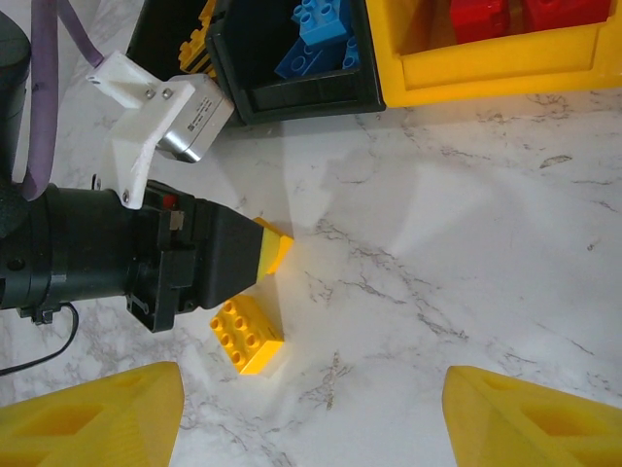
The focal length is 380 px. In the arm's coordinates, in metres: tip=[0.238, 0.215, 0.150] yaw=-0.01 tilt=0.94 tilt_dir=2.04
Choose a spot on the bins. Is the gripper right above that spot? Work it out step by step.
Bins: pixel (301, 97)
Spot straight below the gripper: (451, 384)
Gap right in the picture ≈ -0.070 m
Gap up in the picture ≈ 0.190 m
Picture right, in the arm's axes = (cos(yaw), sin(yaw)) = (cos(-0.01), sin(-0.01)) = (1.000, -0.010)
Picture up, in the arm's axes = (-sin(yaw), cos(yaw)) = (0.010, 1.000)
Move = gap right · picture right + gap up · picture up = -0.070 · (1.000, -0.010) + 0.190 · (0.010, 1.000) = (-0.068, 0.191) m
Goal = tip + move = (0.238, 0.215) + (-0.068, 0.191) = (0.170, 0.406) m
Distance to move = √((-0.068)² + 0.191²) = 0.203 m
Lined up (within 0.02 m)? 0.203 ≥ 0.02, so no
